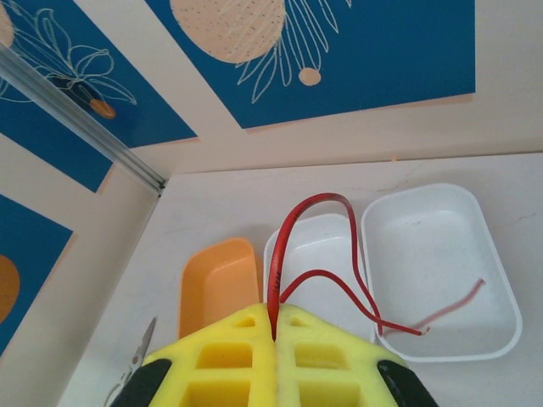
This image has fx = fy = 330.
more distant: point 40,348 or point 369,69: Point 40,348
closer to camera (point 160,163 vs point 146,318): Point 146,318
point 316,309 depth value: 547 millimetres
